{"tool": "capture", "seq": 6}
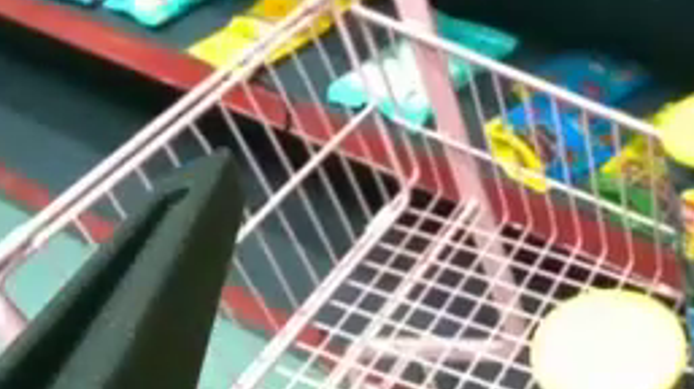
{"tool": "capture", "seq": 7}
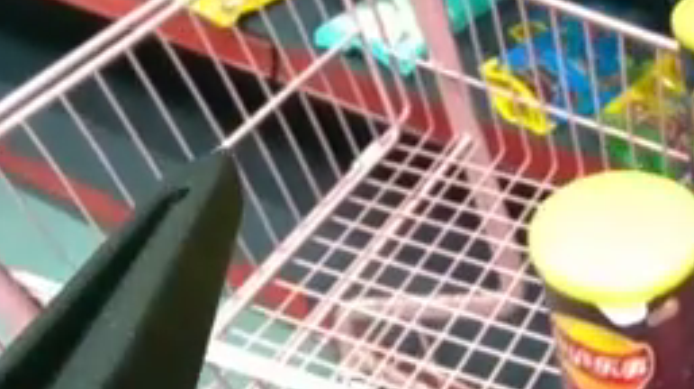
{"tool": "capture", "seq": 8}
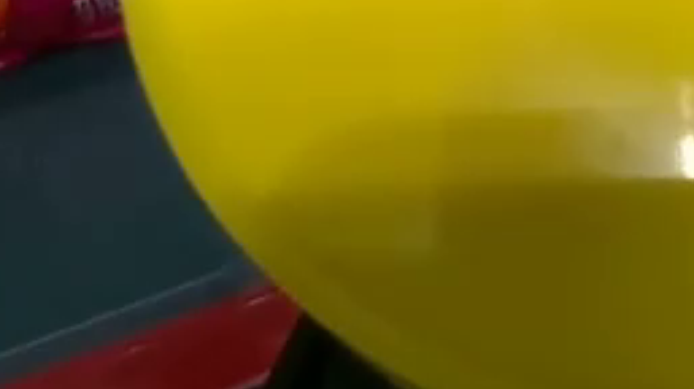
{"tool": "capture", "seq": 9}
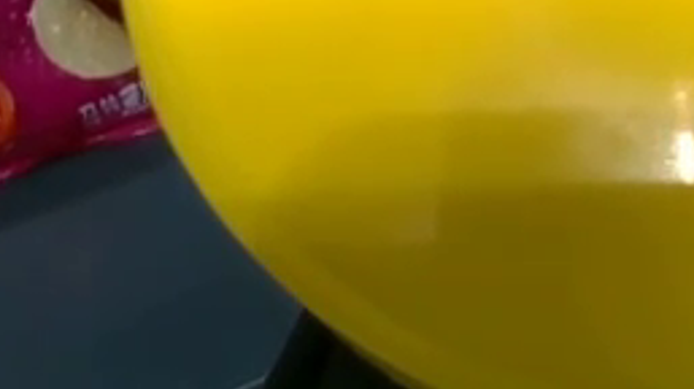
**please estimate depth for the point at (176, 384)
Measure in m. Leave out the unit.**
0.35

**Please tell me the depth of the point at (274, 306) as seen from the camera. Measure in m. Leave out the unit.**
0.37

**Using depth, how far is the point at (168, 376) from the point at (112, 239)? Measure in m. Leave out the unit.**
0.08

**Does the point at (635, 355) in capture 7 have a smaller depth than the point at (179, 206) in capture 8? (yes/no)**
yes

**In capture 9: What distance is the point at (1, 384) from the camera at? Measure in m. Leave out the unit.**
0.37

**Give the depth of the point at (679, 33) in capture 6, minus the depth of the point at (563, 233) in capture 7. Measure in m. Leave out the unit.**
0.67

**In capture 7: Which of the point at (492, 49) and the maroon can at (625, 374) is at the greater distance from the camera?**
point at (492, 49)

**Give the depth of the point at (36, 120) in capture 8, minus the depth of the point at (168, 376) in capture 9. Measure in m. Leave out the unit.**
0.07

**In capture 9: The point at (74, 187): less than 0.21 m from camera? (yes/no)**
no

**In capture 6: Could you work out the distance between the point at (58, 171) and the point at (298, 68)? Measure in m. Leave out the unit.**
1.01

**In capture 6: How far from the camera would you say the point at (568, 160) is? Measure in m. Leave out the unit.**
0.89

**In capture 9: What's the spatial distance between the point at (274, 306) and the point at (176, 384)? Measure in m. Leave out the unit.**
0.05

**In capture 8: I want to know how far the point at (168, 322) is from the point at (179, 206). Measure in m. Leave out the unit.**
0.06

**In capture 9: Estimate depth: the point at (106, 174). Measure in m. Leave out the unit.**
0.44

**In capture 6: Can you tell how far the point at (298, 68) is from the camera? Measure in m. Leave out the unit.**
1.10

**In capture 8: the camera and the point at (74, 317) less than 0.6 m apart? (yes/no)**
yes

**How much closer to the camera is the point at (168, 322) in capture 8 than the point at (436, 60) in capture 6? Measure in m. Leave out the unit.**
0.39

